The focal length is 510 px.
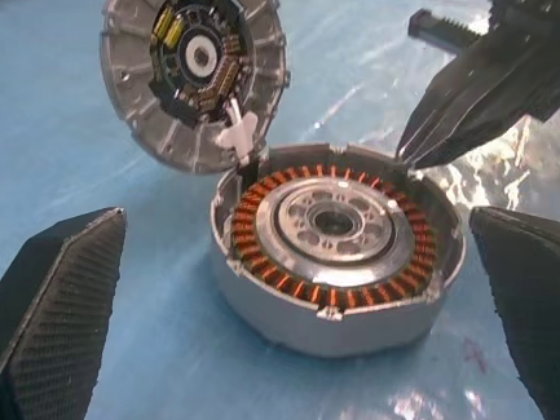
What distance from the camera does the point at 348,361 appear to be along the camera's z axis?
185mm

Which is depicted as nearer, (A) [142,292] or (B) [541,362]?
(B) [541,362]

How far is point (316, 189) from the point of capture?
0.206m

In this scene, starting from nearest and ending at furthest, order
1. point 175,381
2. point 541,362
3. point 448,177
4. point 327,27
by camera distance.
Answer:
point 541,362
point 175,381
point 448,177
point 327,27

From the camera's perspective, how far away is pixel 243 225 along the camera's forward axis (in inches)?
7.56

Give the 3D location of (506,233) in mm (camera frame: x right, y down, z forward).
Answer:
(39, 4, 92)

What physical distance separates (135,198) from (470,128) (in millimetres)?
149

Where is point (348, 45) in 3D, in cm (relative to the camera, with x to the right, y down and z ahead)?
(5.4, -12.9, 39.7)

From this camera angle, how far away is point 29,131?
10.75 inches

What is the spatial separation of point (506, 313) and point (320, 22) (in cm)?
38.1

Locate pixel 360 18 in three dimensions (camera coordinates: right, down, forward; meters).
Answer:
(0.071, -0.169, 0.445)

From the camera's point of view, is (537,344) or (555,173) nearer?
(537,344)

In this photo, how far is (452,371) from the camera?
0.185 m

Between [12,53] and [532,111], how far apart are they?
33.0 cm

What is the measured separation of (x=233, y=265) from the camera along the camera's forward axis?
17.1cm

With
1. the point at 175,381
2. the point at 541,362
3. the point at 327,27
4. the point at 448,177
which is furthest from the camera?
the point at 327,27

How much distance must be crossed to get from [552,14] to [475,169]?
101 millimetres

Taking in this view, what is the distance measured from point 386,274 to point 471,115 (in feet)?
0.220

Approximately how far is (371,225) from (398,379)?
0.177 feet

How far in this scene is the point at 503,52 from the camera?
20.2cm

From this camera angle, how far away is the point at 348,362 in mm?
184

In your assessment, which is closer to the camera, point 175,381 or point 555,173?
point 175,381

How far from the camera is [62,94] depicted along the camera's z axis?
0.998ft
